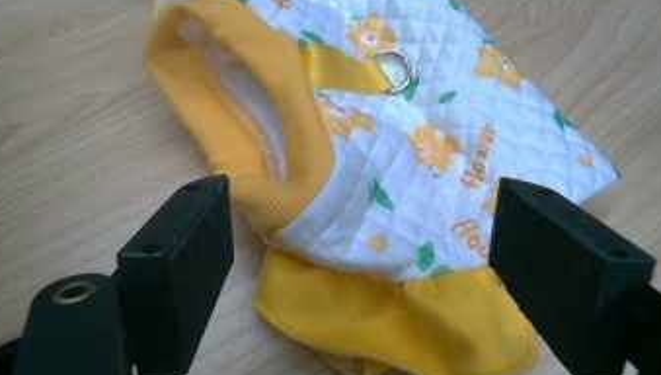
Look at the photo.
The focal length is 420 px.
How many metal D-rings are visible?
One metal ring

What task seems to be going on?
Picking up or handling clothing

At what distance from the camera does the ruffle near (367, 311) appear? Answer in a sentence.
The ruffle near (367, 311) sits about 14.9 cm away.

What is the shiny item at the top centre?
It is a metal D-shaped ring on a yellow strap.

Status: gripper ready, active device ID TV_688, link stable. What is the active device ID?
The active device ID is TV_688.

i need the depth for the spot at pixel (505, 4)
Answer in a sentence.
The camera is 26.8 cm from the spot at pixel (505, 4).

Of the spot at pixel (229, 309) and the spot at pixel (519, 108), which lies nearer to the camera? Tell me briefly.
the spot at pixel (229, 309)

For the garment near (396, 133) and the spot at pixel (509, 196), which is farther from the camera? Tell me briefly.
The garment near (396, 133), by depth.

